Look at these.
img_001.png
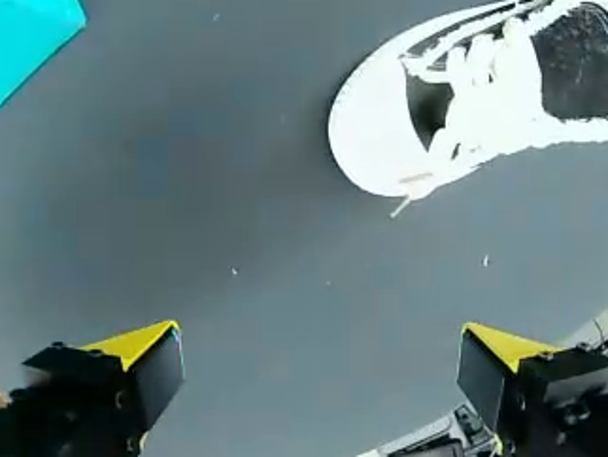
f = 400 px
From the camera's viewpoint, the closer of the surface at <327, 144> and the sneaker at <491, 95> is the sneaker at <491, 95>.
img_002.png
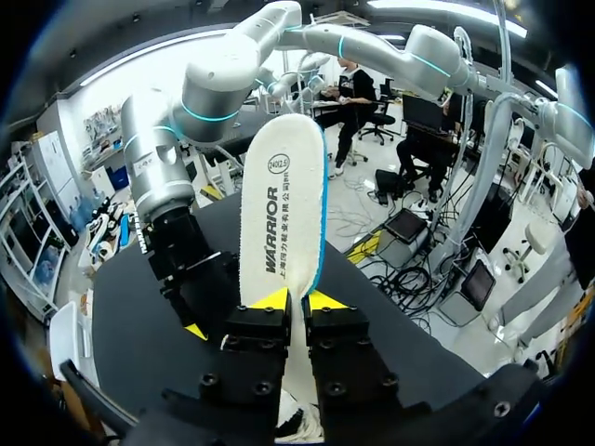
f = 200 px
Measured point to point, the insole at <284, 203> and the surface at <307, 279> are 5 centimetres apart.
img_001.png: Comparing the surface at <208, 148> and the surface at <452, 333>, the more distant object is the surface at <452, 333>.
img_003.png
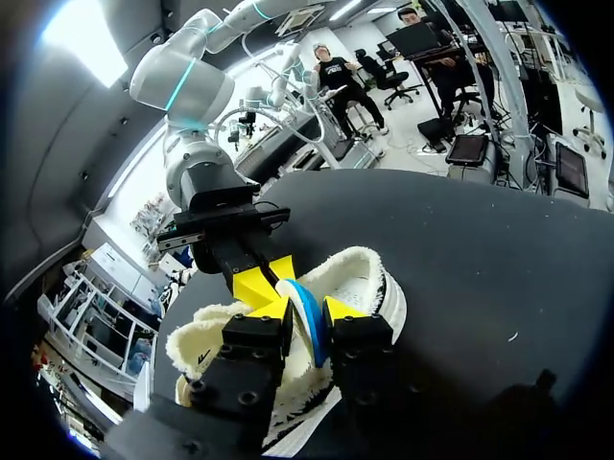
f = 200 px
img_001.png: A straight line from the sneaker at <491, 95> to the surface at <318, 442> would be 34 centimetres long.
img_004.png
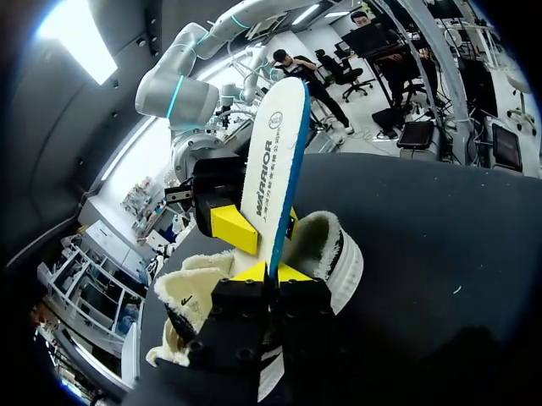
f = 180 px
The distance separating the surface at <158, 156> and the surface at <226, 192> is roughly 446 centimetres.
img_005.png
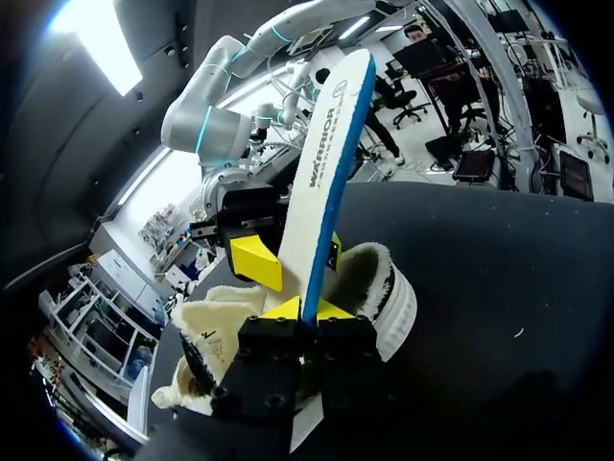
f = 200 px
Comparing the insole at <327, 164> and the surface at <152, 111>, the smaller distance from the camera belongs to the insole at <327, 164>.
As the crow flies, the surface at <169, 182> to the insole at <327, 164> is 465 centimetres.
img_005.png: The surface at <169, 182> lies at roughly 354 centimetres from the camera.
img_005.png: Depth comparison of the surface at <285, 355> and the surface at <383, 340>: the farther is the surface at <383, 340>.
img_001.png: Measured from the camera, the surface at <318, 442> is 35 centimetres away.
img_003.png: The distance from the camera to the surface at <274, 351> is 7 centimetres.
